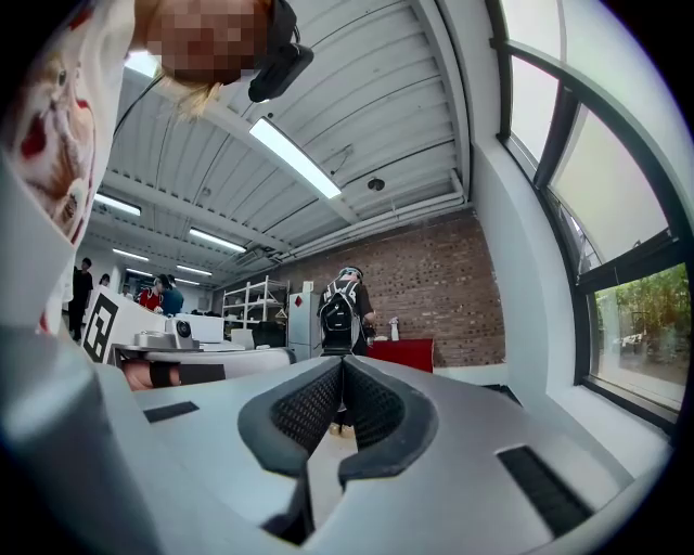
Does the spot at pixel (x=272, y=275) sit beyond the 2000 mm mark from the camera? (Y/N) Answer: Y.
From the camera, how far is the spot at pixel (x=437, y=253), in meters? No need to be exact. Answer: It's about 2.26 m away.
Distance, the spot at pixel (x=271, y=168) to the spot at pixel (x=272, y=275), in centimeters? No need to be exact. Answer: That's roughly 320 cm.
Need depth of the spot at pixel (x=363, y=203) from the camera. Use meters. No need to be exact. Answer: It's about 2.70 m away.
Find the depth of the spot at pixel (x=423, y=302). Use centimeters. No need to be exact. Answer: Looks like 221 cm.
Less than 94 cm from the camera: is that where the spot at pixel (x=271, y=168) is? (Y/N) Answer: N.
